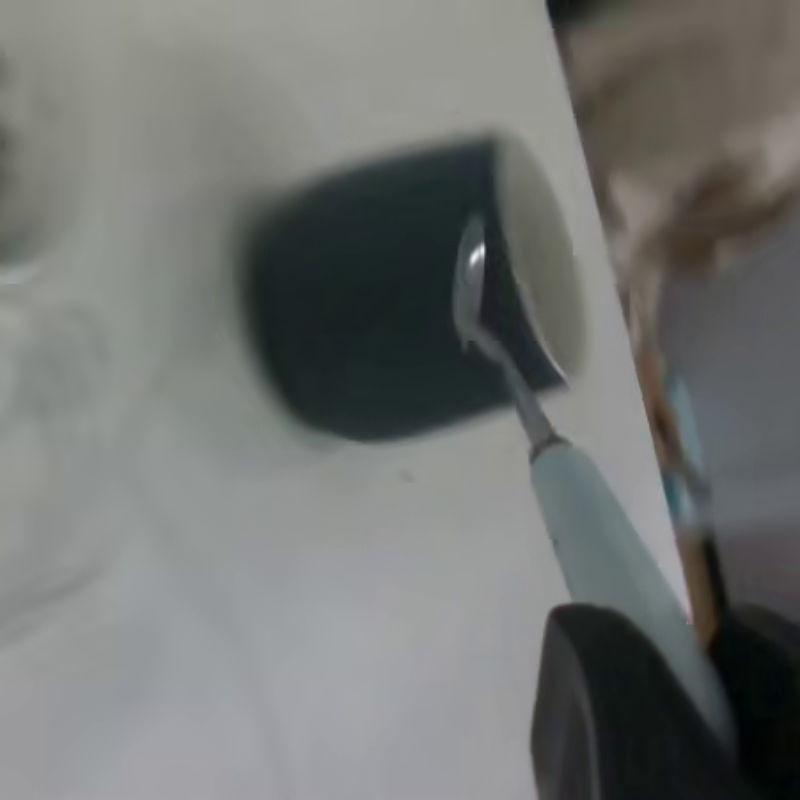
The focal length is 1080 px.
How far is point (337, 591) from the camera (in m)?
0.37
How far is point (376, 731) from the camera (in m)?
0.37
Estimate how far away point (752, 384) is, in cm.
151.9
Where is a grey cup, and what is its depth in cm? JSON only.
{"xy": [375, 311], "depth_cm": 32.9}
